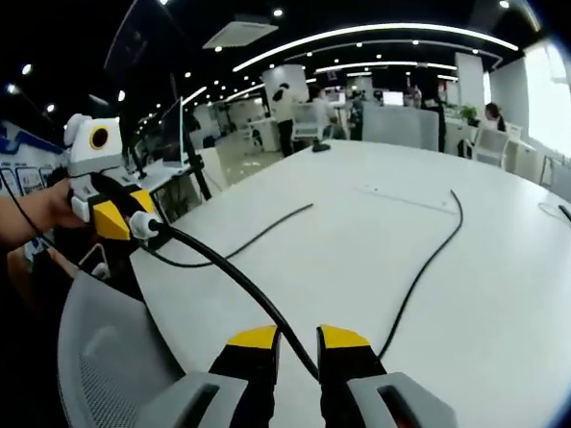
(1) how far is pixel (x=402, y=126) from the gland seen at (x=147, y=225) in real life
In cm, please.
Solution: 118.3cm or so.
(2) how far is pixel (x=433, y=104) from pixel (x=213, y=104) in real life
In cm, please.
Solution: 537.3cm or so.
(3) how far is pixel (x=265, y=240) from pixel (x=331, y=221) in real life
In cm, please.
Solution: 15.2cm or so.
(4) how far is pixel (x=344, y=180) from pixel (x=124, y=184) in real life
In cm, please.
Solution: 59.2cm or so.
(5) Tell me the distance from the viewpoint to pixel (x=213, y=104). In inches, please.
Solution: About 198.3in from the camera.
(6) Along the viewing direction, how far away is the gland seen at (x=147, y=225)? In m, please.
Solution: Roughly 0.127m.
